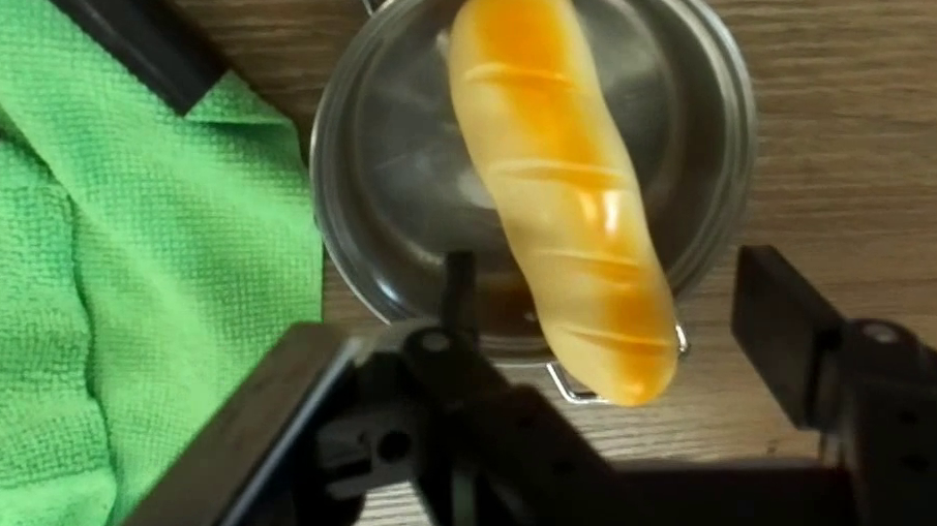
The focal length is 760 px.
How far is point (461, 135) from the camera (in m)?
0.191
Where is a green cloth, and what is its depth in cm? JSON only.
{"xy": [178, 251], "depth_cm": 18.9}
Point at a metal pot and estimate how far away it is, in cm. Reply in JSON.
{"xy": [395, 150], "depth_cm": 19.1}
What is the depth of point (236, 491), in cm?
8.9
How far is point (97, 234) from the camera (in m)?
0.194
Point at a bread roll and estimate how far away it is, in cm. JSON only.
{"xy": [556, 169], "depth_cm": 16.0}
